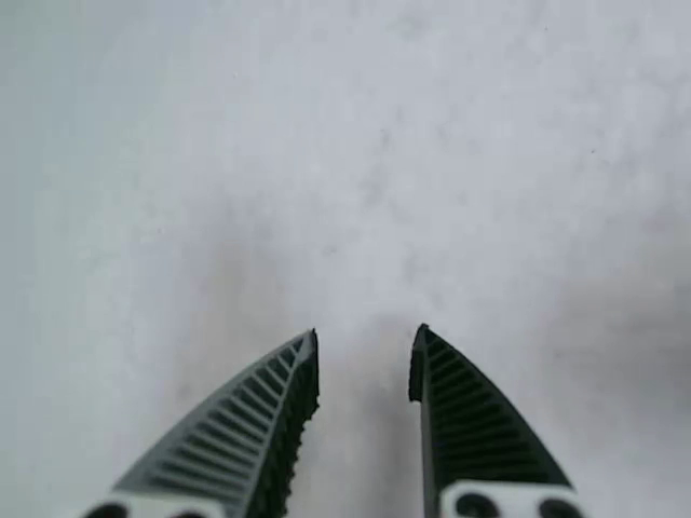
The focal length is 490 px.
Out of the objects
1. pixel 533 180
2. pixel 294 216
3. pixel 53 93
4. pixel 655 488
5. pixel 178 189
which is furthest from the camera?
pixel 53 93

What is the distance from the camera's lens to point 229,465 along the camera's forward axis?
83 mm

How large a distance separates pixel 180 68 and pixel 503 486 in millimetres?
193

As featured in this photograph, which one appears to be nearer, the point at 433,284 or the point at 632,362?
the point at 632,362

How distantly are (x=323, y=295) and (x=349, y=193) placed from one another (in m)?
0.034

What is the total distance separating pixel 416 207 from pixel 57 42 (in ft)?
0.687

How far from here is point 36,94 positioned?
23.8 centimetres

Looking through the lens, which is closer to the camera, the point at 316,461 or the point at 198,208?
the point at 316,461

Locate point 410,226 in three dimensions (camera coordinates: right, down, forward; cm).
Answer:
(2.0, -1.0, 14.6)

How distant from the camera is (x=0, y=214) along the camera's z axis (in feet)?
0.742

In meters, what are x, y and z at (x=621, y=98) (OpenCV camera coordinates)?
(0.074, -0.043, 0.131)

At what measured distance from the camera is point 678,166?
0.399ft

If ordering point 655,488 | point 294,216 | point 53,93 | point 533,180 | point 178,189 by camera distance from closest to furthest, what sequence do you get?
point 655,488 → point 533,180 → point 294,216 → point 178,189 → point 53,93

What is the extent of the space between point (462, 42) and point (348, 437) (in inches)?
4.90

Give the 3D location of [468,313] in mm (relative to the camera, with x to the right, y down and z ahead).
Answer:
(34, 15, 134)

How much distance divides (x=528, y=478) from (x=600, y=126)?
0.314ft

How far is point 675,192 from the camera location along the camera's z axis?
121 millimetres

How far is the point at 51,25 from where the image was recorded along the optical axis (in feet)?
0.809

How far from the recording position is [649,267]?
0.119 meters

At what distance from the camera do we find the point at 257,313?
6.30 inches

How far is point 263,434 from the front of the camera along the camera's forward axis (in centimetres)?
9.1

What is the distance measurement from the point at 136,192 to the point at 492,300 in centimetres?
14.3
